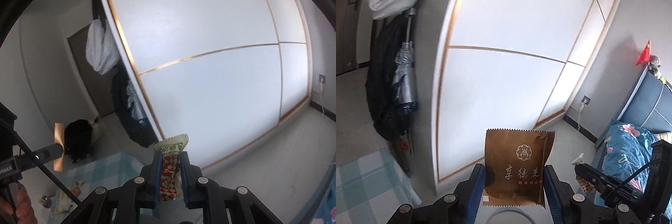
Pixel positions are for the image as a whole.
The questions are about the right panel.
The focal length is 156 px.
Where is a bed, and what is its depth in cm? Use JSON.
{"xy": [632, 150], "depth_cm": 64.2}
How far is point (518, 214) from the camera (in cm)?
51.7
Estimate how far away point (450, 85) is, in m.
0.375
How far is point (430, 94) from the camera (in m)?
0.352
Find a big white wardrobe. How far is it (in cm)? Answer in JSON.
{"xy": [513, 33], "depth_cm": 41.4}
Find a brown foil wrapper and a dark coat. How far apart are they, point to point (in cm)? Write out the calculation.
Brown foil wrapper: pixel (517, 168), depth ≈ 11.9 cm
Dark coat: pixel (384, 90), depth ≈ 35.9 cm
Difference in the image plane ≈ 44.0 cm
Depth difference = 35.9 - 11.9 = 24.0 cm
Total distance = √(difference in the image plane² + depth difference²) = √(44.0² + 24.0²) = 50.1 cm
